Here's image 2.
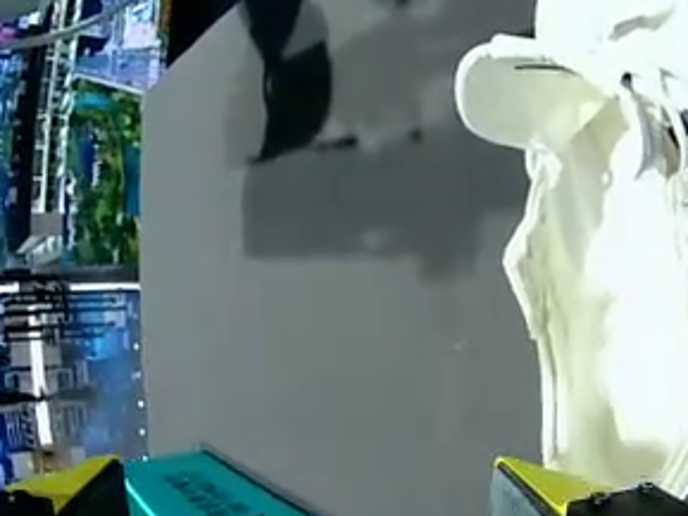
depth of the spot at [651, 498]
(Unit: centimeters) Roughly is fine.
7 cm
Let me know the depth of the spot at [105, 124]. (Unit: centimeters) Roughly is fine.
221 cm
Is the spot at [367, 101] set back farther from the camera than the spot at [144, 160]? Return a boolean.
False
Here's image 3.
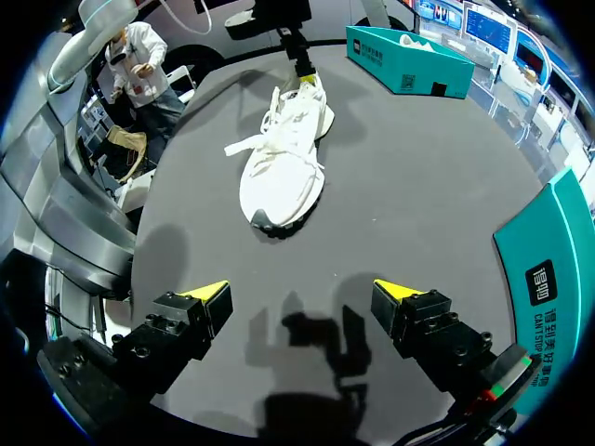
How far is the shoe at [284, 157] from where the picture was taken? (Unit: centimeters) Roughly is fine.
24 cm
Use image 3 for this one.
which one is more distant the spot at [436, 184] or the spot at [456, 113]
The spot at [456, 113]
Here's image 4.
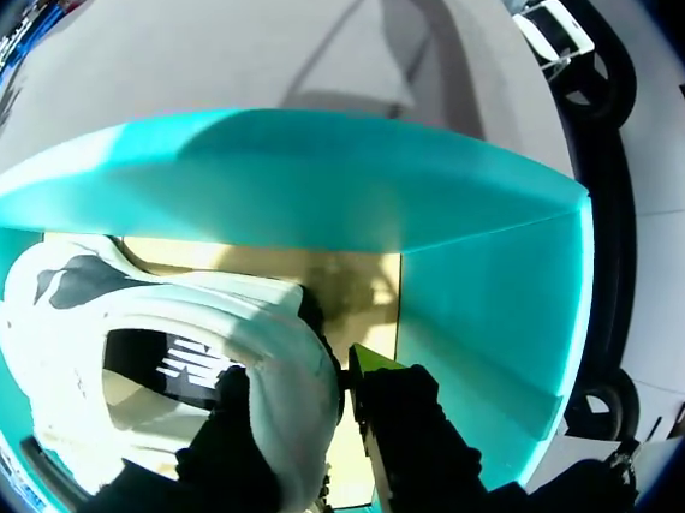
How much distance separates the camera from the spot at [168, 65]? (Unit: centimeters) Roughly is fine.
15 cm
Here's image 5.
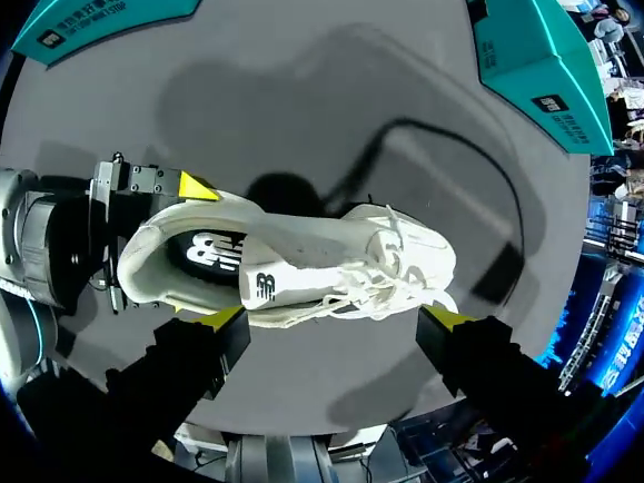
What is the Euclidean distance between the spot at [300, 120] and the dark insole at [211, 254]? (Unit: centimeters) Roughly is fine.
15 cm
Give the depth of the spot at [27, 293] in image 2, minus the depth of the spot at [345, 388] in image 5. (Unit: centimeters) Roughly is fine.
402 cm
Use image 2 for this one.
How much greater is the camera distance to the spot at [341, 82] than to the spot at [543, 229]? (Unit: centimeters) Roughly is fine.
26 cm
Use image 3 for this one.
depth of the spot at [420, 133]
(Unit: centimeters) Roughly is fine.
32 cm
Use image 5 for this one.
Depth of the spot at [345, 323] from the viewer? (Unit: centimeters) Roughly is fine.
27 cm
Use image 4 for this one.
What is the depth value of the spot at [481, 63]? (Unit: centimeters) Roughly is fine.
20 cm
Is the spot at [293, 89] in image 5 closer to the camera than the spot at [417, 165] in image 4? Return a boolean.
False
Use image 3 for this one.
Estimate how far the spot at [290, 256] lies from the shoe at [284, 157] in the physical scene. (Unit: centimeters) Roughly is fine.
12 cm
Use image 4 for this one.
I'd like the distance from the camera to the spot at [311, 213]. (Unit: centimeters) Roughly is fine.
7 cm
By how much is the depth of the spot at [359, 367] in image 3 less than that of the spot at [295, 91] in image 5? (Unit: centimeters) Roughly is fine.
4 cm
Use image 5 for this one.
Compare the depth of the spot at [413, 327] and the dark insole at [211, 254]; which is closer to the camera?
The dark insole at [211, 254]
